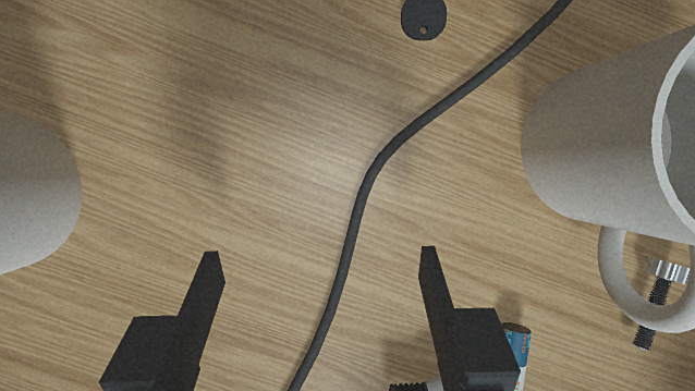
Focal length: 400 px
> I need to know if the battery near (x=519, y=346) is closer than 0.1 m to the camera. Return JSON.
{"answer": false}
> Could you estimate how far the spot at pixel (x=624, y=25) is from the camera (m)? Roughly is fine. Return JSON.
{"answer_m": 0.20}
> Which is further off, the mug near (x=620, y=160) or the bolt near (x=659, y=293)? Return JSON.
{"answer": "bolt"}
